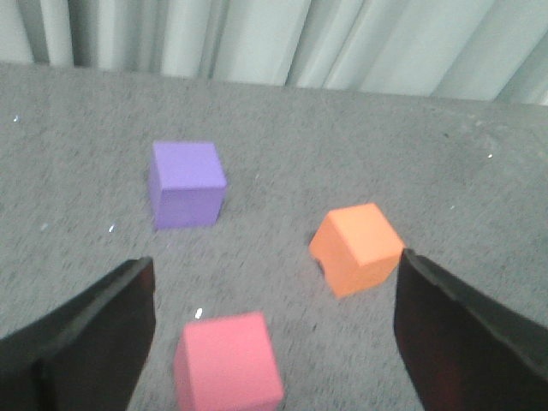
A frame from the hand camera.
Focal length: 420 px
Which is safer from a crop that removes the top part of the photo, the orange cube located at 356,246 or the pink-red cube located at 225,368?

the pink-red cube

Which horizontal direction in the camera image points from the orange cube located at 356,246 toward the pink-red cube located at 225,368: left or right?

left

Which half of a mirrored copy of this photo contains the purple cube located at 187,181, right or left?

right

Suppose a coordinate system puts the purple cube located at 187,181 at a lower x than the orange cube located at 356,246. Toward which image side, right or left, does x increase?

right

